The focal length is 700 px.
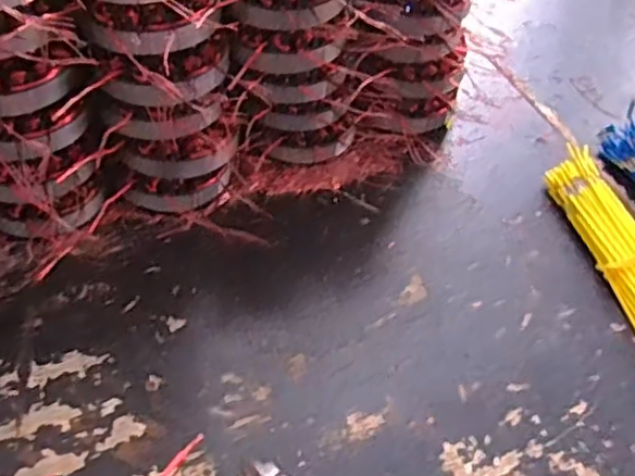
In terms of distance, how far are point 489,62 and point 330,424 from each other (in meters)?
0.374

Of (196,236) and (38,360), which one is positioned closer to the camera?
(38,360)

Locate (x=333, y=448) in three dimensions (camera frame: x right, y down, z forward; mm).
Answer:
(8, 115, 410)

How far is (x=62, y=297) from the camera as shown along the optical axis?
1.474 ft

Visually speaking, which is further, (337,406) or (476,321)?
(476,321)

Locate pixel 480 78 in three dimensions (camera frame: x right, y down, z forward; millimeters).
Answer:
(145, -143, 622)

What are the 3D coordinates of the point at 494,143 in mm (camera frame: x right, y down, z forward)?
(143, -78, 575)

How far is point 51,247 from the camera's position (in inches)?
17.93

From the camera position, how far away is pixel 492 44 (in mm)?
650

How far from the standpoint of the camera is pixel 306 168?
0.537 metres

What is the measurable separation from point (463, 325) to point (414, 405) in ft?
0.227

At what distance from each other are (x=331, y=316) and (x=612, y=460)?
0.178 metres

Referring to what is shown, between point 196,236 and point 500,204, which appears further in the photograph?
point 500,204

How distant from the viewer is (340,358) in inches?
17.63

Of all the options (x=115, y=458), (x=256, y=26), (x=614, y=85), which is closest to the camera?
(x=115, y=458)

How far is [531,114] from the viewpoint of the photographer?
60.1 centimetres

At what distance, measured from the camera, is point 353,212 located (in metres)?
0.519

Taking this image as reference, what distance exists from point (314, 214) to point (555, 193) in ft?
0.601

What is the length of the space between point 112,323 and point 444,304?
0.709 ft

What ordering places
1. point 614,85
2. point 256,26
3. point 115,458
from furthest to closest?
point 614,85, point 256,26, point 115,458

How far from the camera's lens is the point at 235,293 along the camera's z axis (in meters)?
0.464

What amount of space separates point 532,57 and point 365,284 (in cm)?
30.7

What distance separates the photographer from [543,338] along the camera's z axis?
472 millimetres
